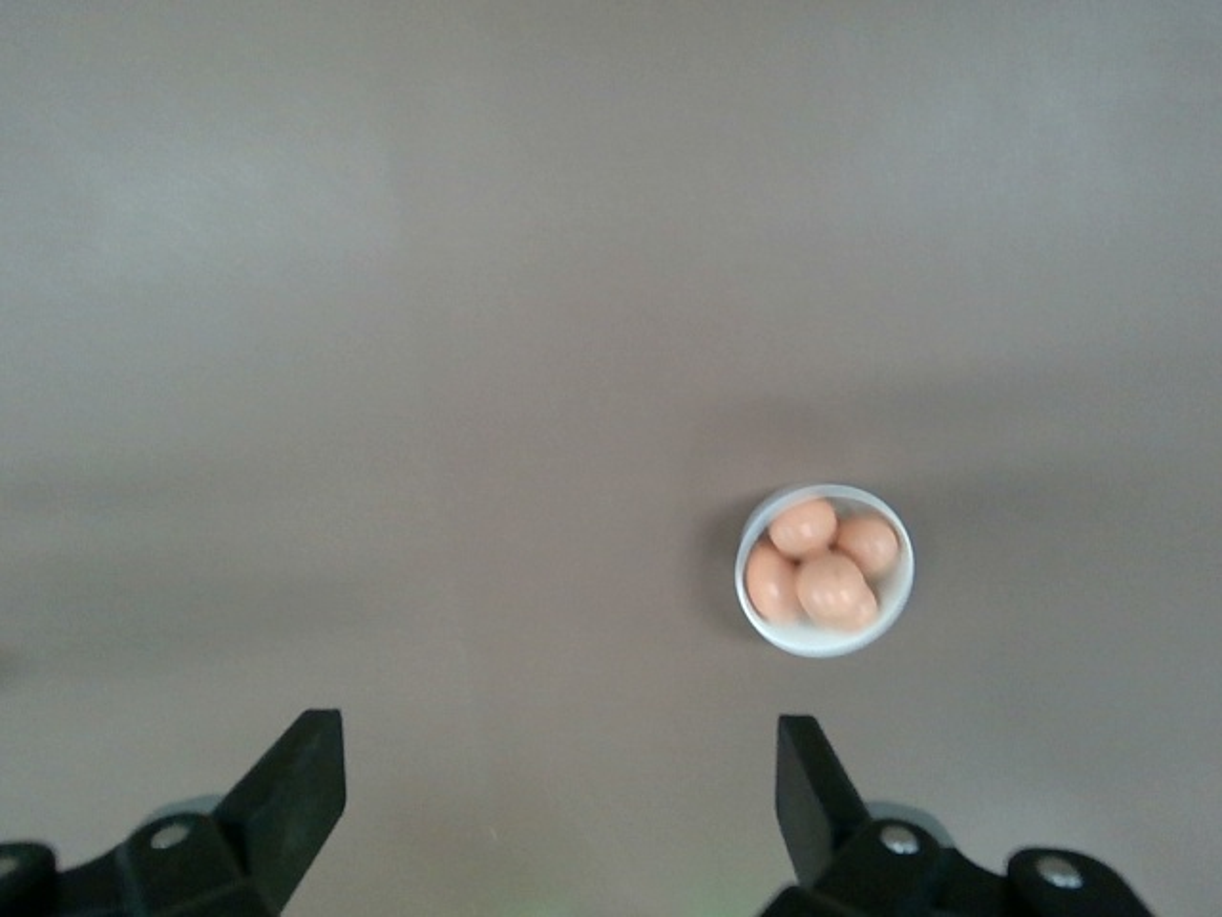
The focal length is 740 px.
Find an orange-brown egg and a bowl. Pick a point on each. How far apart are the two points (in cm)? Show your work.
Orange-brown egg: at (804, 530), depth ≈ 47.7 cm
Bowl: at (804, 639), depth ≈ 50.0 cm
Offset in the image plane ≈ 7.6 cm
Depth offset = 50.0 - 47.7 = 2.3 cm
Distance = sqrt(offset in the image plane^2 + depth offset^2) = sqrt(7.6^2 + 2.3^2) = 7.9 cm
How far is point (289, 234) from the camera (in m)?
0.467
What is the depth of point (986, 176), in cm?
46.9
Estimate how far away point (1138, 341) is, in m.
0.499
